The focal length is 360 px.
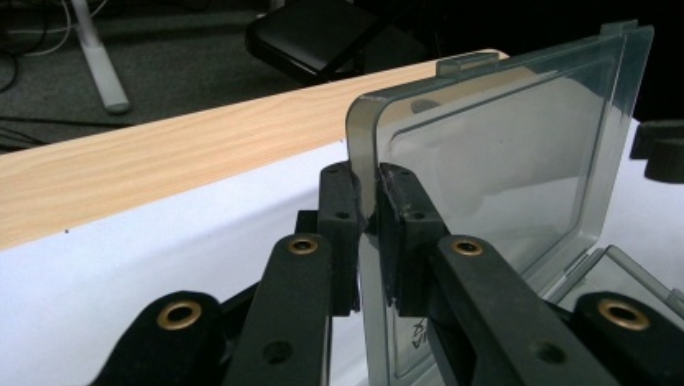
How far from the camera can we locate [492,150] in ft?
0.51

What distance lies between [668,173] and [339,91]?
0.942ft

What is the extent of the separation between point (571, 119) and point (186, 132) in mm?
279

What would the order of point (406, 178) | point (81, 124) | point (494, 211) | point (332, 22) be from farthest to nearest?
point (81, 124)
point (332, 22)
point (494, 211)
point (406, 178)

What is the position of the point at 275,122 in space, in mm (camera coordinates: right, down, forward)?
(-63, -67, 336)

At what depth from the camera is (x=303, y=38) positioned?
2.781 feet

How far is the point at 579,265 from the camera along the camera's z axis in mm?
227

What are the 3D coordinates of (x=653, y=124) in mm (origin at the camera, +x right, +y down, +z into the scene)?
(190, -42, 216)

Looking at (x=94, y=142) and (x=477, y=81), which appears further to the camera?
(x=94, y=142)

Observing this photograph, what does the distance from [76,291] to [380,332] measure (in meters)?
0.17

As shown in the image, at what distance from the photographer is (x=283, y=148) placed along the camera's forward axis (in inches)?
12.46

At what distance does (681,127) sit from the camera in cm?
20.7

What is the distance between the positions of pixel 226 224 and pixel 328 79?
60.0 cm

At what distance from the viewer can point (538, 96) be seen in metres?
0.17

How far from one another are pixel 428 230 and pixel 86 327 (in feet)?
0.61

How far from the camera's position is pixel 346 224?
76mm

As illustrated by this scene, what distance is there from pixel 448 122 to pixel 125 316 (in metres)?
0.18

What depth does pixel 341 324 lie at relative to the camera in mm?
205

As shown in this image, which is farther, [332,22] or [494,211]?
[332,22]

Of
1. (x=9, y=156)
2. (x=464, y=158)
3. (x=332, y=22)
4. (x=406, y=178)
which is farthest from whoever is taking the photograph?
(x=332, y=22)

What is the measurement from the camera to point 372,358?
0.388ft

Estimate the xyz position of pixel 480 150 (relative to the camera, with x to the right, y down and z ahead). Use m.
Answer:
(0.058, -0.018, 0.149)

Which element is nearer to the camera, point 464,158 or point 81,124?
point 464,158
